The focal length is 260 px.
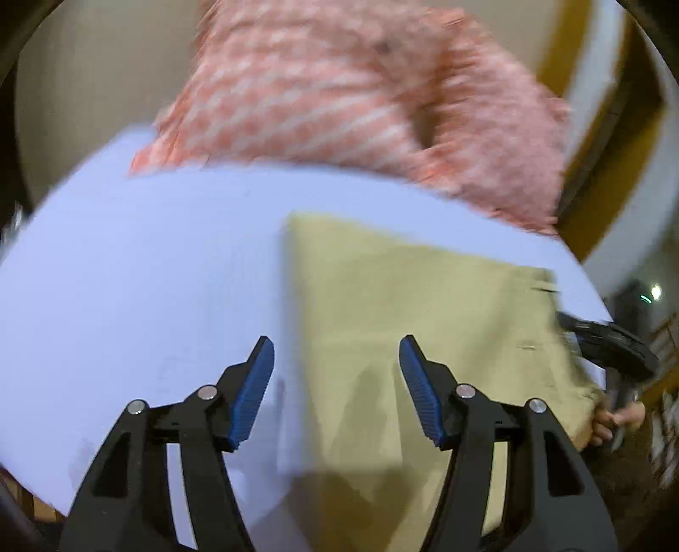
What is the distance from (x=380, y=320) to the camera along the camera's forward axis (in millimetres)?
173

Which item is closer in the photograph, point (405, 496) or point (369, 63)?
point (405, 496)

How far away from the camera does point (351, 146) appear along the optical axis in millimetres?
341

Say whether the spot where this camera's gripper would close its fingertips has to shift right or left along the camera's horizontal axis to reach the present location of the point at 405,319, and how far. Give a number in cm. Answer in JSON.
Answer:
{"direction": "right", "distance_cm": 4.7}

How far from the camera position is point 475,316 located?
0.198 m

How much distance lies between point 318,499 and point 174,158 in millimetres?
386

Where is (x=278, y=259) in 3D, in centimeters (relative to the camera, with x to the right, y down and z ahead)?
(-4.9, -1.6, 21.0)

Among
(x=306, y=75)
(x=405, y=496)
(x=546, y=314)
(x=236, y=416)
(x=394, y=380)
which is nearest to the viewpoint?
(x=236, y=416)

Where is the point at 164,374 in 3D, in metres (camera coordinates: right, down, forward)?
(-0.103, 0.057, 0.121)

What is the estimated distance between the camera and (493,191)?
0.426 metres

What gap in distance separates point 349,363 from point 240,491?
98mm

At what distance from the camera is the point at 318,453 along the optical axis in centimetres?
11.6

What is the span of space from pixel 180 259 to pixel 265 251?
7.2 centimetres

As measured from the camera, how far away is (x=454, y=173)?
17.31 inches

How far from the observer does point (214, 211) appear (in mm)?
228

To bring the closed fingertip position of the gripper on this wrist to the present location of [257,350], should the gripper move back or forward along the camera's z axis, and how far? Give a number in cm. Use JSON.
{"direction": "back", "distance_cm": 3.1}

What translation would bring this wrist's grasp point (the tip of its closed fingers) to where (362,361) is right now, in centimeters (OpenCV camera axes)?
(1.4, 1.5, 1.9)

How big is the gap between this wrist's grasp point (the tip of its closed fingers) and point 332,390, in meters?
0.028

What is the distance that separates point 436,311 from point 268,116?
30.3 cm

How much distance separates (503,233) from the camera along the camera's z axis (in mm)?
407

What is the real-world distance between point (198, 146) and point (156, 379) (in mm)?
296

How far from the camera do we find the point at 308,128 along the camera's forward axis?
30.8 centimetres

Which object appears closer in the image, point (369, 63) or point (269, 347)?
point (269, 347)

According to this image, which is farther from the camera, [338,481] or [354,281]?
[354,281]

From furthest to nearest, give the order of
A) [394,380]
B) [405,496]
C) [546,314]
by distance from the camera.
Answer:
[546,314] → [394,380] → [405,496]

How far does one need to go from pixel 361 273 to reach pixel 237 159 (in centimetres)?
24.2

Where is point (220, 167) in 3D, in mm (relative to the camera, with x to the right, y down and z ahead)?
(-150, -141, 286)
